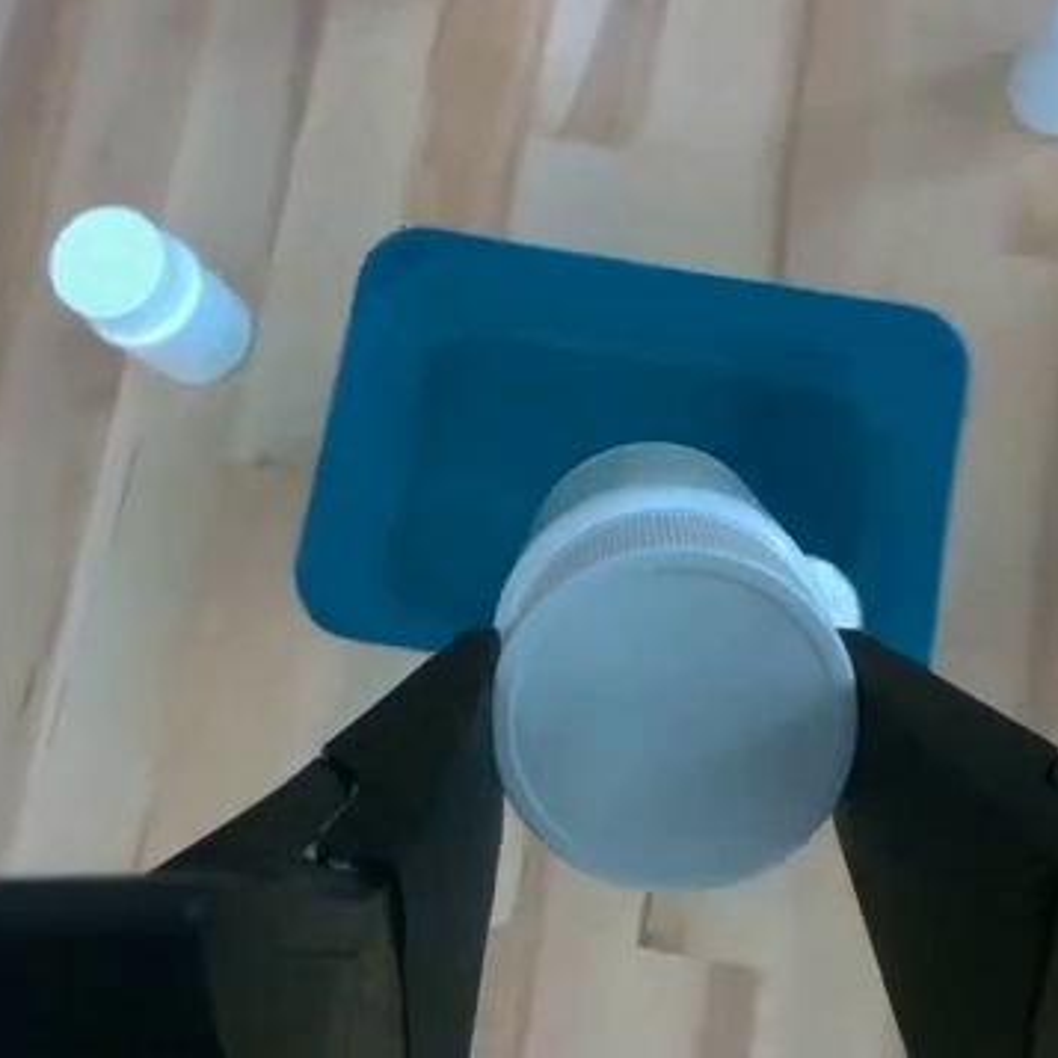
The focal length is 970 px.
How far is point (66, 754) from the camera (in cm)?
34.4
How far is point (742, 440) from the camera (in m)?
0.354
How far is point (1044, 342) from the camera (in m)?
0.357
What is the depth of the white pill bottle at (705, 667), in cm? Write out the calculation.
Actual size: about 3.4 cm
Edges: (500, 659), (855, 673)
Size in the image = sqrt((855 - 500)^2 + (673 - 659)^2) = 355 px
Distance from the camera = focal length * actual size / size in the image = 970 * 3.4 / 355 = 9.3 cm
